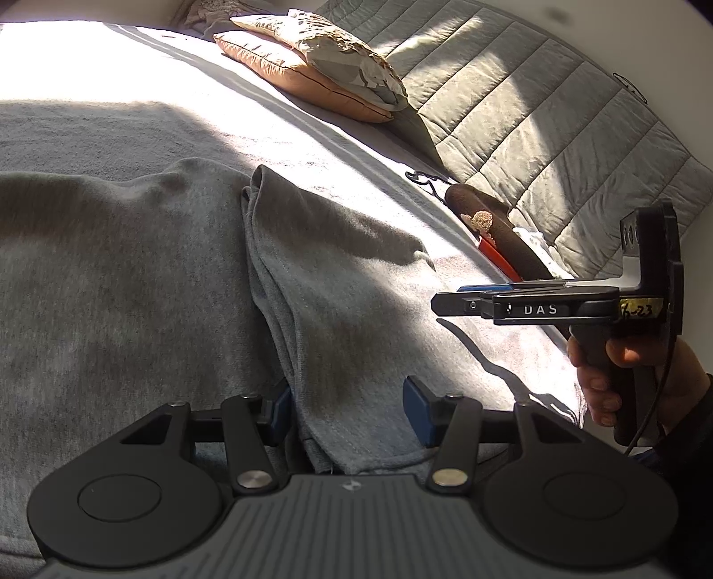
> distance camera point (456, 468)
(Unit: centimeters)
6.1 cm or so.
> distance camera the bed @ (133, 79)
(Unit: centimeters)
34.3 cm or so.
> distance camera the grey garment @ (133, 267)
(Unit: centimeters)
14.0 cm or so.
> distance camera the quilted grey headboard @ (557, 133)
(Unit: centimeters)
67.3 cm or so.
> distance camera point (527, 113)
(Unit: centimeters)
71.2 cm or so.
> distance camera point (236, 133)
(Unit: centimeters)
36.0 cm or so.
